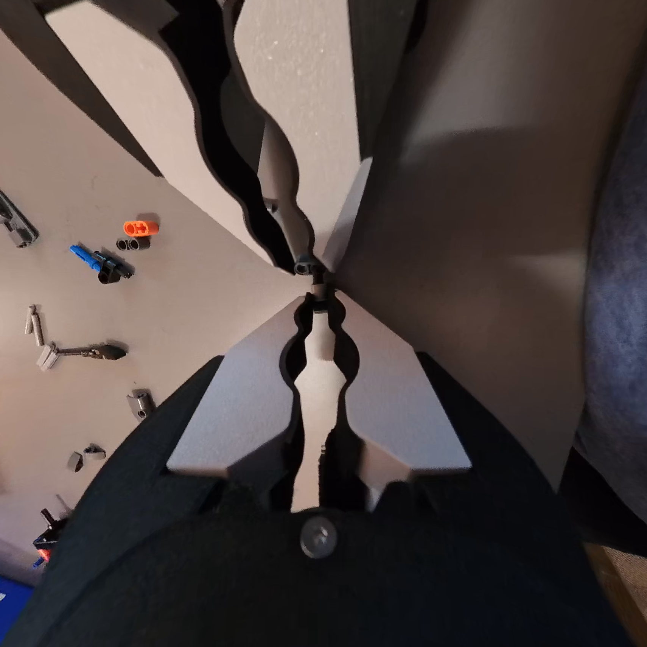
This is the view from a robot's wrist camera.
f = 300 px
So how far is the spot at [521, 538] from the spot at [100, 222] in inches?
approx. 8.8 inches
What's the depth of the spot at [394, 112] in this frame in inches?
approx. 5.0 inches
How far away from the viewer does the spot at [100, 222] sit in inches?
approx. 6.9 inches
